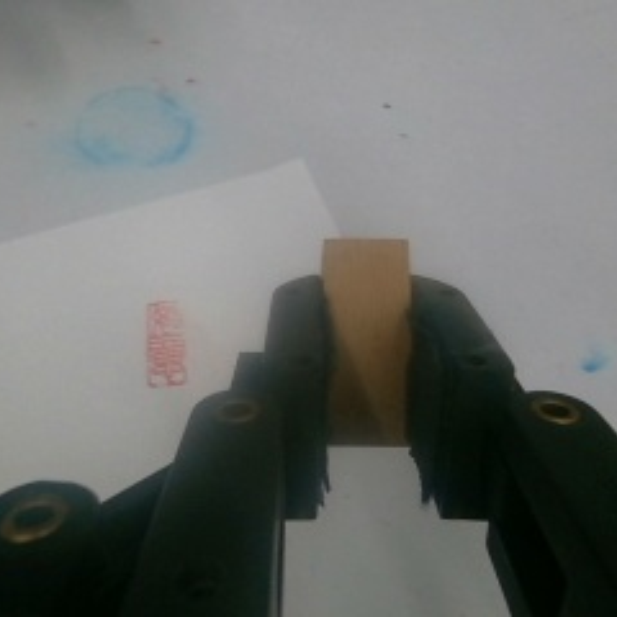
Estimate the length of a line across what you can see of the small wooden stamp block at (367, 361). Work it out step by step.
Physical size ≈ 3.8 cm
Opposite edges: (367, 240), (367, 443)
Size in the image = 443 − 240 = 203 px
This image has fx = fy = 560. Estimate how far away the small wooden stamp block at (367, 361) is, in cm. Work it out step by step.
Depth = focal length × physical size ÷ size in the image = 560 × 3.8 ÷ 203 = 10.5 cm
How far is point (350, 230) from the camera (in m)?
0.227
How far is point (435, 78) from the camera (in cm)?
27.1
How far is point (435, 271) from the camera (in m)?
0.223
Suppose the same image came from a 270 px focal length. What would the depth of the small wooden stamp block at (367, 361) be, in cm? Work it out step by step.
Depth = focal length × physical size ÷ size in the image = 270 × 3.8 ÷ 203 = 5.1 cm
